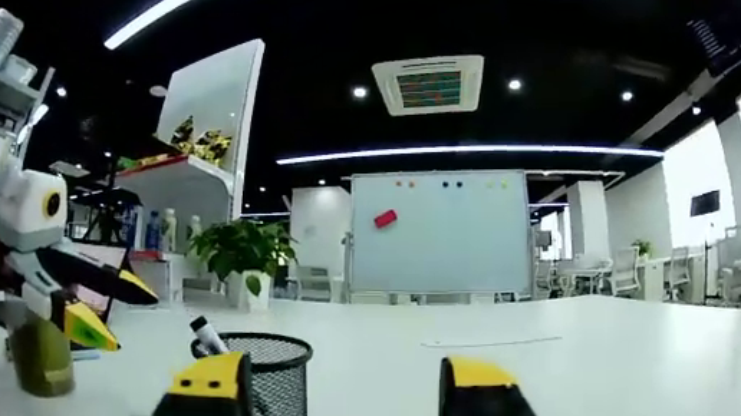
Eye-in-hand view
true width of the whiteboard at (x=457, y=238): 57 cm
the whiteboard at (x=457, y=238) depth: 135 cm
